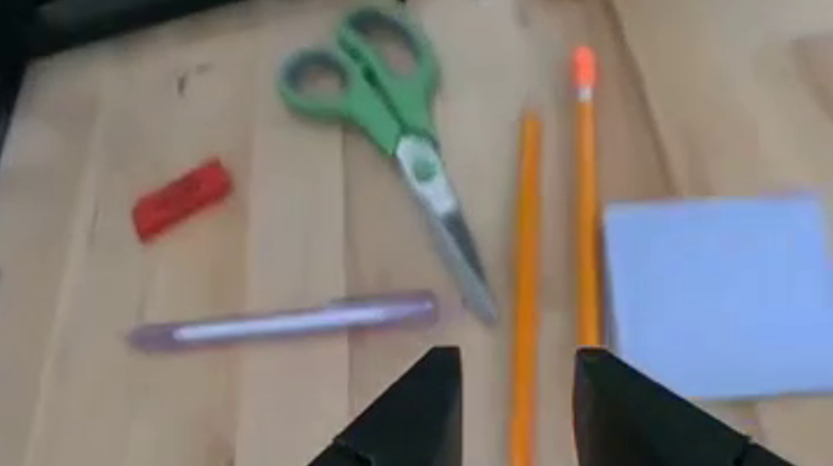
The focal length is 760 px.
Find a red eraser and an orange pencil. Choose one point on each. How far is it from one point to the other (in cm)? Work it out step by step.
Red eraser: at (204, 185), depth ≈ 35.9 cm
Orange pencil: at (530, 182), depth ≈ 31.8 cm
Difference in the image plane ≈ 15.1 cm
Depth difference = 35.9 - 31.8 = 4.1 cm
Straight-line distance = √(difference in the image plane² + depth difference²) = √(15.1² + 4.1²) = 15.6 cm
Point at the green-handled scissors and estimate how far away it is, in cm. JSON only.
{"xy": [379, 103], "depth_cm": 35.8}
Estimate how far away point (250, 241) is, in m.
0.341
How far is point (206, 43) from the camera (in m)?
0.428
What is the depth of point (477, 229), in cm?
31.5
